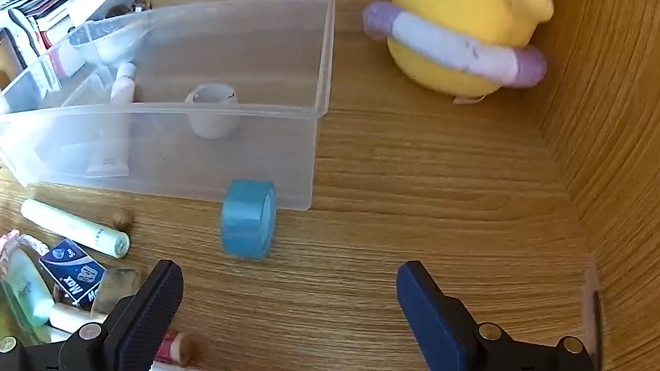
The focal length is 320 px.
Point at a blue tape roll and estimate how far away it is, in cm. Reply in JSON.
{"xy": [248, 207], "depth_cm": 14.3}
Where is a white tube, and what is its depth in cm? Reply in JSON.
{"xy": [107, 240], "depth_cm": 16.0}
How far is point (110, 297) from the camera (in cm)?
12.8
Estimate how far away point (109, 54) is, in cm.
28.9
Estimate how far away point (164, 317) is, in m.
0.09
